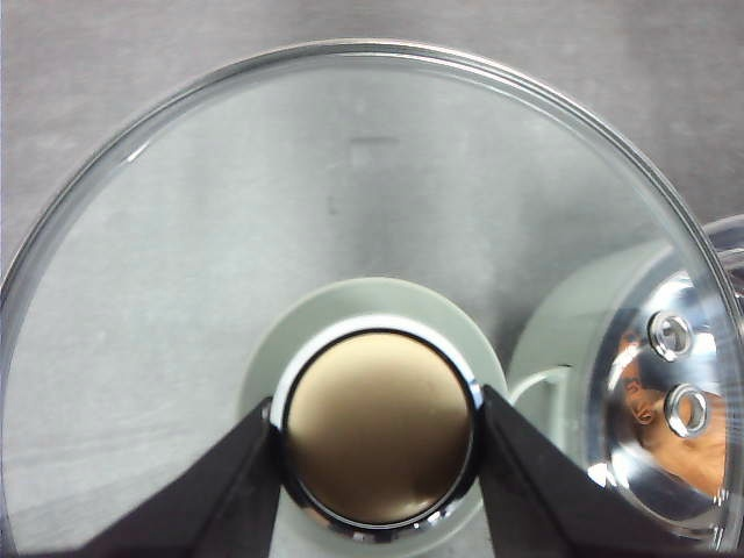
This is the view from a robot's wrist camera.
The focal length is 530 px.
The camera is 39.5 cm above the table.
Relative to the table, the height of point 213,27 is 0.0 cm.
